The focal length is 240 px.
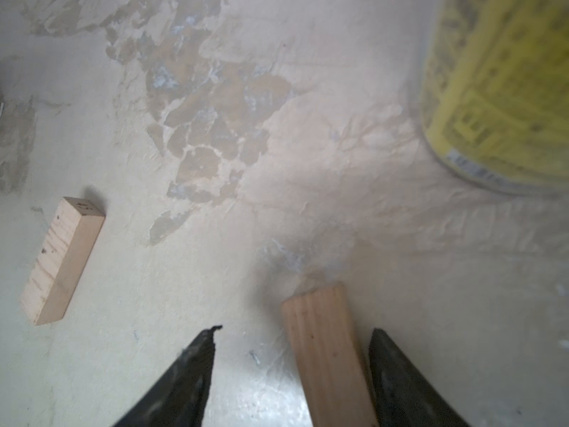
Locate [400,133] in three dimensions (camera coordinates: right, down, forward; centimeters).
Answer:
(5.0, -3.2, 10.1)

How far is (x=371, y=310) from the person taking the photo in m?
0.10

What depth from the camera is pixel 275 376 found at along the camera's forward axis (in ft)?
0.37

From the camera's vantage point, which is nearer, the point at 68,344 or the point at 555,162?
the point at 555,162

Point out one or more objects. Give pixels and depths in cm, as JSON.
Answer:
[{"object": "plain wood slab block", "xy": [327, 355], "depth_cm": 8.9}]

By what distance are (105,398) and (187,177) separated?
0.13 metres

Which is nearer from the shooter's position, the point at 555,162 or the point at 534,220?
the point at 555,162

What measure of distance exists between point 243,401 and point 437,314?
95mm

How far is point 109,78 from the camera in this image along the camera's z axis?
17.7 cm

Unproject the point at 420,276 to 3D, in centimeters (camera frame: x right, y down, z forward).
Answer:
(5.4, 2.3, 9.4)

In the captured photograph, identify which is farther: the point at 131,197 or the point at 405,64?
the point at 131,197

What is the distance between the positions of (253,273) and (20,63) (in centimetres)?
29.6

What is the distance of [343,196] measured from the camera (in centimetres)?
10.8

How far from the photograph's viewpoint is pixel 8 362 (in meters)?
0.19

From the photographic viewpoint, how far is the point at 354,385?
0.275 ft

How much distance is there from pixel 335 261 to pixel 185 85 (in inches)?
5.22

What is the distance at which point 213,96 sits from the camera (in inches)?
5.53

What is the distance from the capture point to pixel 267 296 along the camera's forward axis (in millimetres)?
117
